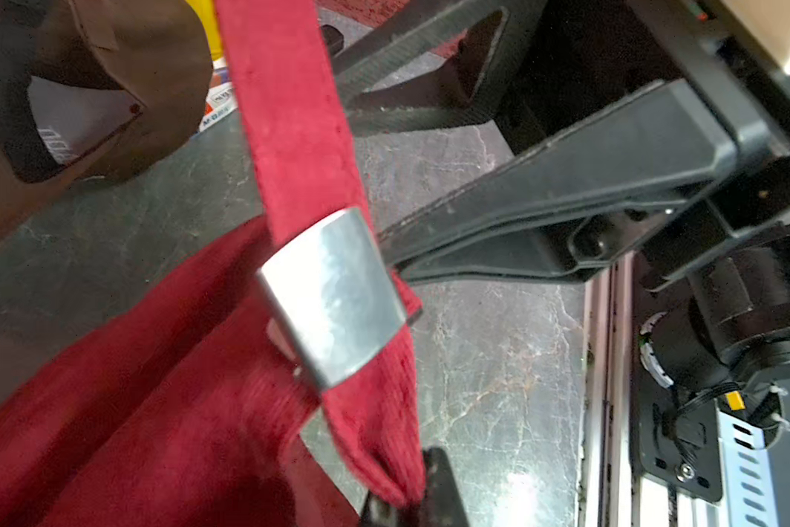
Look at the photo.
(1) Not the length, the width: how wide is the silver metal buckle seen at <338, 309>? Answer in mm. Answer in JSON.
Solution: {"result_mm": 19}
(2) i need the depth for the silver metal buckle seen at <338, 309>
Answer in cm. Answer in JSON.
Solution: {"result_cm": 8.1}
